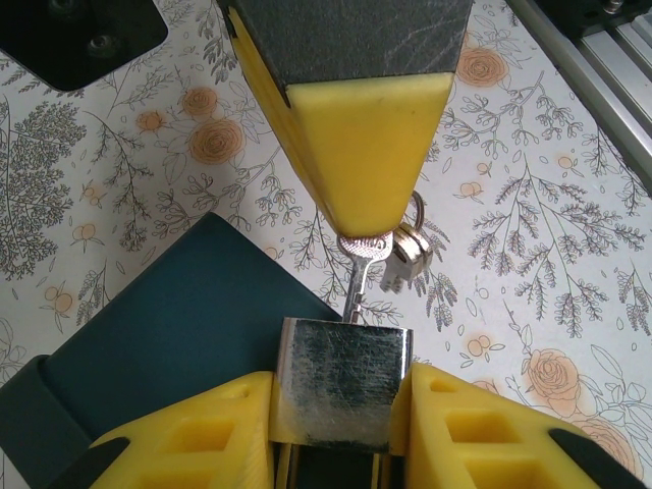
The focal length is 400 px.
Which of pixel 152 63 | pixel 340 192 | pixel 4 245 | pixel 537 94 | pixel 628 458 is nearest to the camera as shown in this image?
pixel 340 192

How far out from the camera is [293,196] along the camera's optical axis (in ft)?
0.856

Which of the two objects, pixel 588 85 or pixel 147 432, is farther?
pixel 588 85

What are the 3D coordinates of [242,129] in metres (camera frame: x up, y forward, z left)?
(0.083, 0.285, 0.062)

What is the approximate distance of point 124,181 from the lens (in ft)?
0.894

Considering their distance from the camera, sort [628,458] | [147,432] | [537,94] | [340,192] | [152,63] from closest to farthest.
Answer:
[147,432], [340,192], [628,458], [537,94], [152,63]

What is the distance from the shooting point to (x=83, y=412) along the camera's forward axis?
0.097m

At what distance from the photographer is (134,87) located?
0.306 m

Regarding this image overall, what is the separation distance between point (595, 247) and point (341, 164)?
0.723ft

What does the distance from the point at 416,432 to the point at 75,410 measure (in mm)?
84

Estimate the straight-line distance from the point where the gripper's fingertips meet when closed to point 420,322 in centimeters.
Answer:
14.1

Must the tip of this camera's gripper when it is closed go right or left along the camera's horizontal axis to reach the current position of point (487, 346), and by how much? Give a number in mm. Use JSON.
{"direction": "right", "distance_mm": 86}

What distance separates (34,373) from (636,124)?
352 mm

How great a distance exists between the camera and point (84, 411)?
9.7 cm

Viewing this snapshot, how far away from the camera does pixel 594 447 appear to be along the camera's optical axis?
59 mm

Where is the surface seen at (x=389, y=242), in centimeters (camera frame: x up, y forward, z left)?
(0.1, 9.8, -1.5)

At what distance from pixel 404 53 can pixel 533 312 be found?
0.646ft

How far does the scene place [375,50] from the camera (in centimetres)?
7.2

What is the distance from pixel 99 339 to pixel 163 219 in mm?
167

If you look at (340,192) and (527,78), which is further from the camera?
(527,78)

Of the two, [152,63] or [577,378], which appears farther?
[152,63]

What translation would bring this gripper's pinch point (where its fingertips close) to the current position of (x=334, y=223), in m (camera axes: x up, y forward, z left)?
(0.040, 0.002, 0.001)

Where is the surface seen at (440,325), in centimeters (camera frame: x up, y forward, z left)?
(-4.5, 22.4, -6.3)

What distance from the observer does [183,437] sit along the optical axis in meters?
0.071

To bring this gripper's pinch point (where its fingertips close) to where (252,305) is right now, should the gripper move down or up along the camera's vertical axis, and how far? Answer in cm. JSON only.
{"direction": "up", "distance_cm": 1.8}

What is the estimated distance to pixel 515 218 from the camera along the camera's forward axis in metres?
0.247

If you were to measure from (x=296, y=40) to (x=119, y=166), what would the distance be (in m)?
0.254
